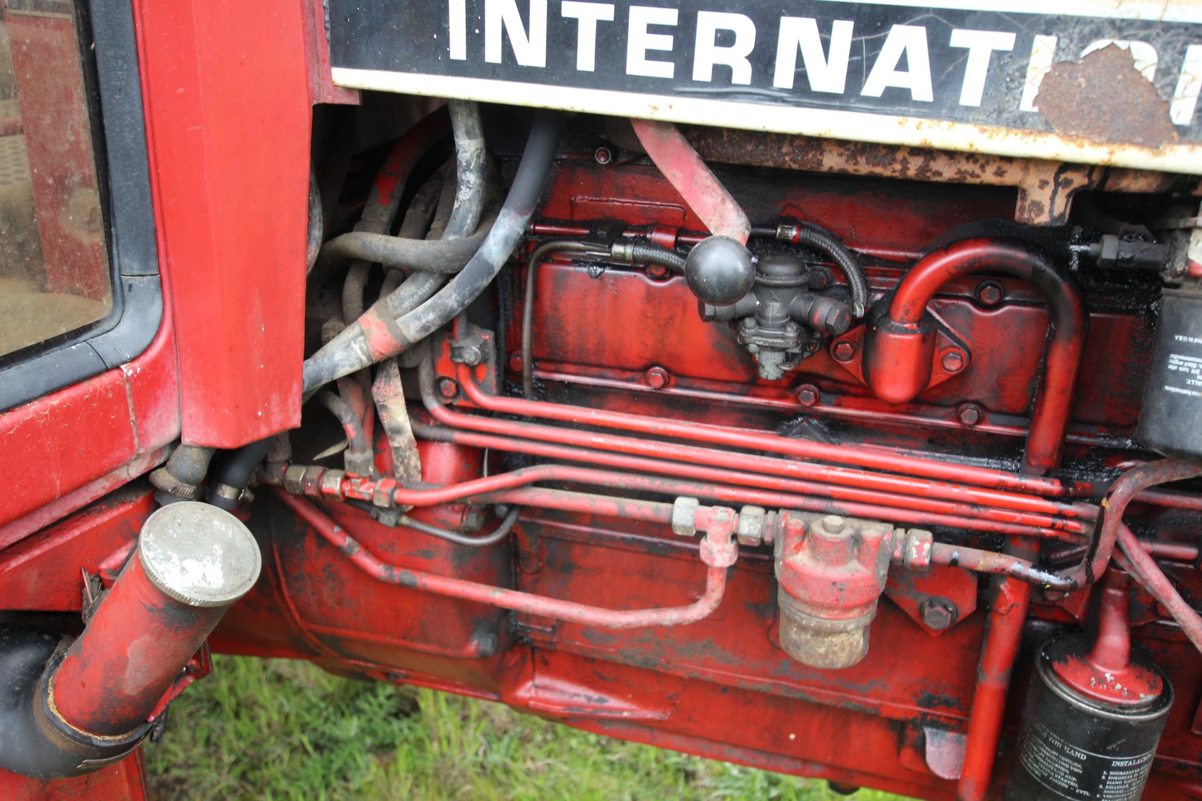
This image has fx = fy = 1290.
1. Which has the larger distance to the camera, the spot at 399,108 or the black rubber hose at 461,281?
spot at 399,108
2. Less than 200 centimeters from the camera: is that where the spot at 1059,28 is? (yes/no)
yes
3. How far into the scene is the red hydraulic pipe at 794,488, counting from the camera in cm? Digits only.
96.5
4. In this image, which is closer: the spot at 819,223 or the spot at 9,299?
spot at 9,299
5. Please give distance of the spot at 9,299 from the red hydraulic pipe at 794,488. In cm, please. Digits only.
55.2
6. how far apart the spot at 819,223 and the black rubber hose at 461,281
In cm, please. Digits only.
27.4
